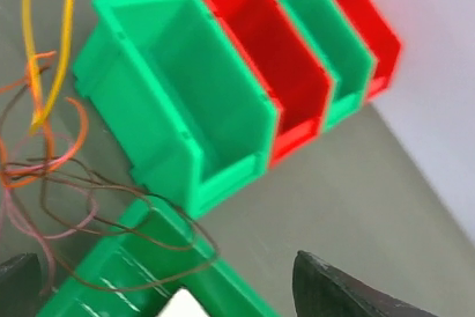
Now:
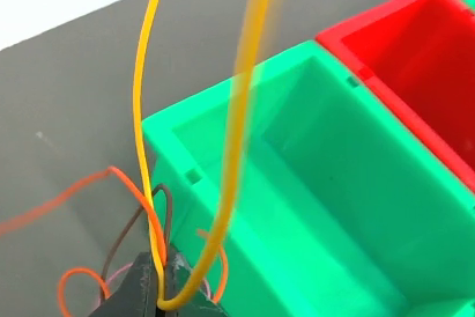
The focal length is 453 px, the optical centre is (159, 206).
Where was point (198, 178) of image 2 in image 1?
[124, 37]
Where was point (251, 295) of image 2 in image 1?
[142, 115]
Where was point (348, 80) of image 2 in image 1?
[207, 15]
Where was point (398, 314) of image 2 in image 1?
[216, 167]
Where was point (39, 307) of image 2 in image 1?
[0, 112]
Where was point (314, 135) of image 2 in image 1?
[183, 49]
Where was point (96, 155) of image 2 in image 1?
[39, 30]
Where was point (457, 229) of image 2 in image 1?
[252, 108]
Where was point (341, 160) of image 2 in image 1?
[197, 66]
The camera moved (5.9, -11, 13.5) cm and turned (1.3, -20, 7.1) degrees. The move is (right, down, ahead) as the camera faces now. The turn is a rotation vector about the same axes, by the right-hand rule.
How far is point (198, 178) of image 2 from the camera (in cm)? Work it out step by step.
In image 1: (124, 37)
Lens distortion: small
Corrected for the turn = (124, 37) rotated by (-1.3, 20, -7.1) degrees = (264, 40)
Shift in y = 40 − 178 = -138 px
Pixels from centre = 40 − 206 = -166 px
Depth = (focal length × move down − pixels from centre × move ahead) ÷ shift = (453 × (-11) − (-166) × 13.5) ÷ (-138) = (-4983 − (-2241)) ÷ (-138) = -2742 ÷ (-138) = 19.9 cm
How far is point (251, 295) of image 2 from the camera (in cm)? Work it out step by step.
In image 1: (142, 115)
Lens distortion: small
Corrected for the turn = (142, 115) rotated by (-1.3, 20, -7.1) degrees = (293, 115)
Shift in y = 115 − 295 = -180 px
Pixels from centre = 115 − 206 = -91 px
Depth = (focal length × move down − pixels from centre × move ahead) ÷ shift = (453 × (-11) − (-91) × 13.5) ÷ (-180) = (-4983 − (-1228.5)) ÷ (-180) = -3754.5 ÷ (-180) = 20.9 cm
